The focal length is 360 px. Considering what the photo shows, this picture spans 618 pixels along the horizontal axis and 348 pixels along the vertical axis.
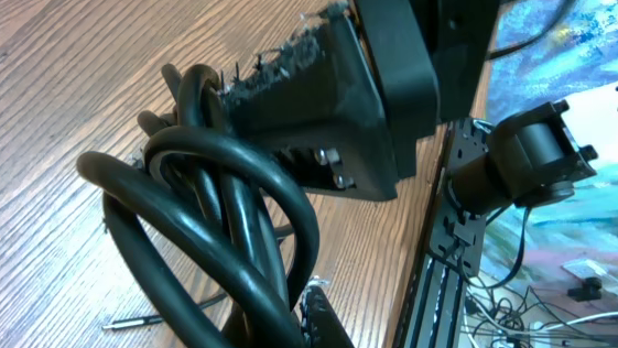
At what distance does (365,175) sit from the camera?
3.72 inches

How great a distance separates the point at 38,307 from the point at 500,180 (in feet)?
1.395

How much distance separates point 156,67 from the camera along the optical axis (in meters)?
0.383

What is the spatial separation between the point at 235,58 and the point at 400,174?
38.2 centimetres

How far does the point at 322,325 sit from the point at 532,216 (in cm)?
147.1

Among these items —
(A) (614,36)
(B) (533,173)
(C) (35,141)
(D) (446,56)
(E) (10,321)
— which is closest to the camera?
(D) (446,56)

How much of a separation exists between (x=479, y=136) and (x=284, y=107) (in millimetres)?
515

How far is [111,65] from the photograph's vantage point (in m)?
0.363

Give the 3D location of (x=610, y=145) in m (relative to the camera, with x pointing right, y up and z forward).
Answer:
(0.249, 0.023, 0.304)

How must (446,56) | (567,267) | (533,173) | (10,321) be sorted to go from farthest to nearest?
(567,267) → (533,173) → (10,321) → (446,56)

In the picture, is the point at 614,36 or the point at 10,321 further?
the point at 614,36

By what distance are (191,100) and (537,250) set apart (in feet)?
5.398

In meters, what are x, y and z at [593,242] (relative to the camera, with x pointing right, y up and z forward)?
(0.986, -0.239, 1.275)

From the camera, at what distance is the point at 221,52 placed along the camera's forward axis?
1.407ft

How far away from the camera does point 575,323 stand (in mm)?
1513

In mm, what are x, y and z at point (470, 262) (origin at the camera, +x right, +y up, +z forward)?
(184, -101, 414)

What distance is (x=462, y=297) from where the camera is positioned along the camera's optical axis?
1.306 feet

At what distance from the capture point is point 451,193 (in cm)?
43.1

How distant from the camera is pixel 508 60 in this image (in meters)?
0.883

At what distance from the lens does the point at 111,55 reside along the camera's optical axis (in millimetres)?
367

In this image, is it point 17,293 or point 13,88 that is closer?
point 17,293

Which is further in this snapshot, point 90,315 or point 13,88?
point 13,88

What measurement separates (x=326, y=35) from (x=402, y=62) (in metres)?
0.015
